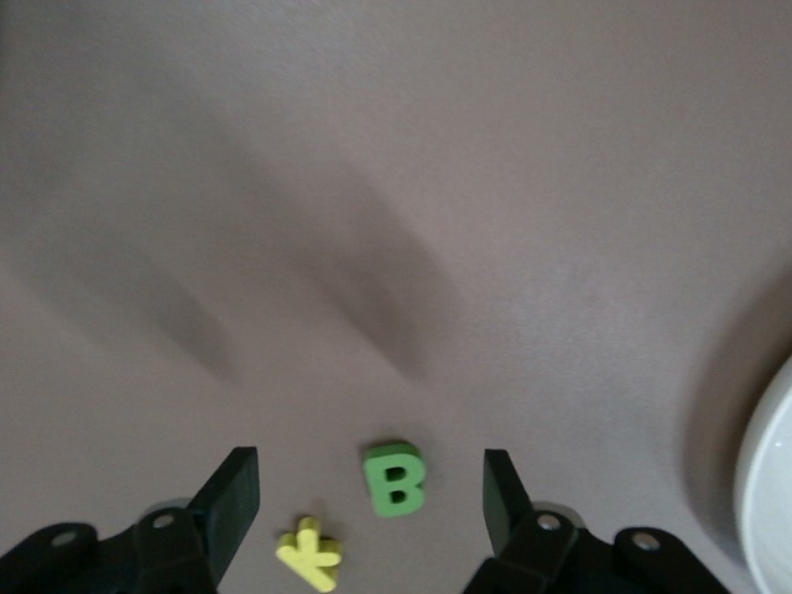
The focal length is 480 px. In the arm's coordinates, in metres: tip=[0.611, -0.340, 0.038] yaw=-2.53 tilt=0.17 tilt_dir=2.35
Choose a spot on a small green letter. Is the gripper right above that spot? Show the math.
Small green letter: at (394, 469)
Spot straight below the gripper: (372, 420)
Error right in the picture ≈ 0.008 m
Error up in the picture ≈ -0.023 m
Picture right, in the arm's axes = (cos(yaw), sin(yaw)) = (cos(-2.53), sin(-2.53)) = (-0.819, -0.574)
Picture up, in the arm's axes = (-sin(yaw), cos(yaw)) = (0.574, -0.819)
Move = error right × picture right + error up × picture up = 0.008 × (-0.819, -0.574) + (-0.023) × (0.574, -0.819) = (-0.020, 0.014) m
New position = tip + move = (0.611, -0.340) + (-0.020, 0.014) = (0.591, -0.326) m
Length of the move = √((-0.020)² + 0.014²) = 0.024 m
Lined up (within 0.02 m)? 0.024 ≥ 0.02, so no
